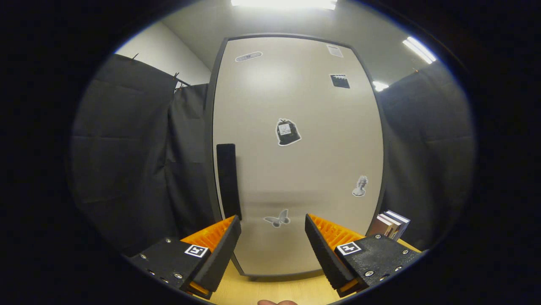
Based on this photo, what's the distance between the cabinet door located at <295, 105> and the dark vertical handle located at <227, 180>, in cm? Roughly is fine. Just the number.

20

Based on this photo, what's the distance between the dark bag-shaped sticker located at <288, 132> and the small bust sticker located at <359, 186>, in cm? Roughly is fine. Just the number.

20

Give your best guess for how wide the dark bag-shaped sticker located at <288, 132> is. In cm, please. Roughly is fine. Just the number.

4

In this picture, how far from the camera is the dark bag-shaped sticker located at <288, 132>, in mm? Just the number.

240

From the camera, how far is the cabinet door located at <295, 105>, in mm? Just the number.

237

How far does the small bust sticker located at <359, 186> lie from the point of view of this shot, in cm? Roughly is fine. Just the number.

25

